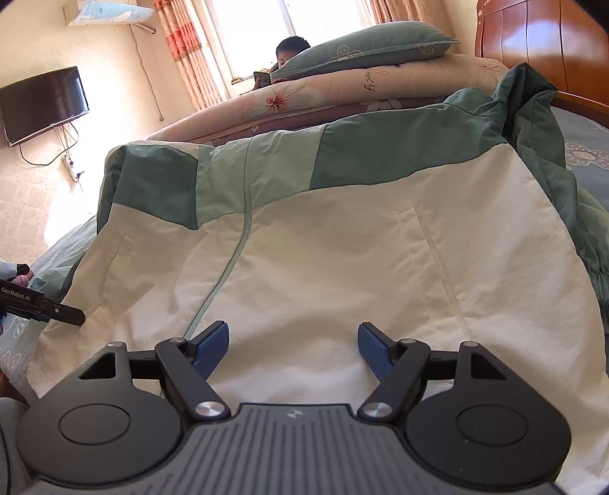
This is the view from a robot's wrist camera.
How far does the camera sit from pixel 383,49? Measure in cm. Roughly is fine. I'd estimate 76 cm.
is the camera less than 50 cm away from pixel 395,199 yes
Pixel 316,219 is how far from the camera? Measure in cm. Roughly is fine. Looks like 25 cm.
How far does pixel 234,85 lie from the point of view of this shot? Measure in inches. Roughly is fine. About 91 in.
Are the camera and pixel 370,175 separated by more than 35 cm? no
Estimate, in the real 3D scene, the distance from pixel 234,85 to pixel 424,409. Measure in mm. That's roughly 2924 mm.
